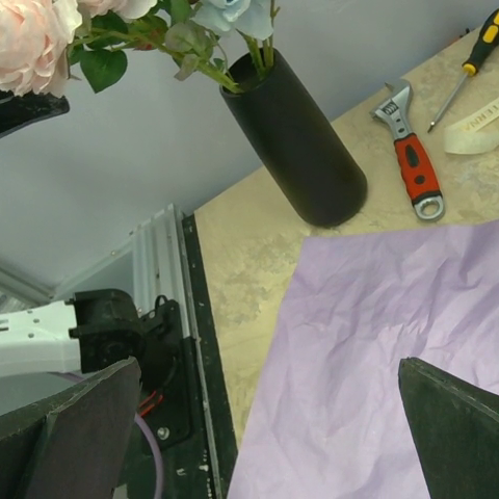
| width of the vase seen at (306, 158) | 8.2 centimetres |
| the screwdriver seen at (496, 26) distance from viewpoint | 57.1 centimetres |
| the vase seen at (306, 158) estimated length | 22.1 centimetres |
